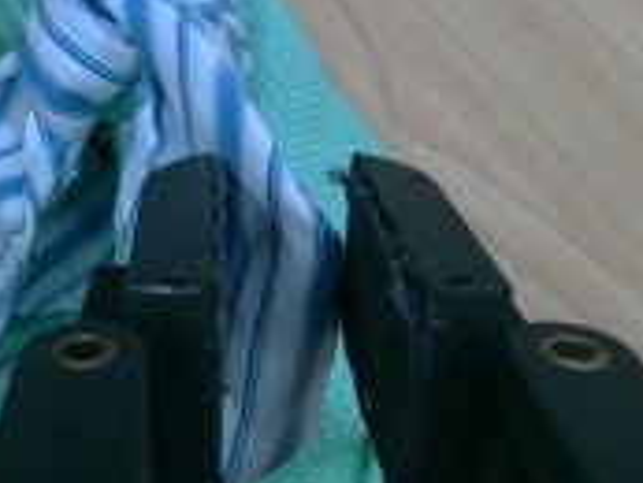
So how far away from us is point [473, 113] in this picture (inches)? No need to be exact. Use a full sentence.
In camera coordinates, point [473, 113] has a depth of 8 in.
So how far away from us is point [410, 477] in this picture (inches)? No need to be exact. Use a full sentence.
In camera coordinates, point [410, 477] has a depth of 3 in.
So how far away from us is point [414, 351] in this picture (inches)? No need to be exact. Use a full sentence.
In camera coordinates, point [414, 351] has a depth of 3 in.
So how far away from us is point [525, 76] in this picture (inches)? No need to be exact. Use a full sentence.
In camera coordinates, point [525, 76] has a depth of 8 in.
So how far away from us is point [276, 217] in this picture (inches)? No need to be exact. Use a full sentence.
In camera coordinates, point [276, 217] has a depth of 3 in.
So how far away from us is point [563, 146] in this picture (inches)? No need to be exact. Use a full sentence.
In camera coordinates, point [563, 146] has a depth of 8 in.
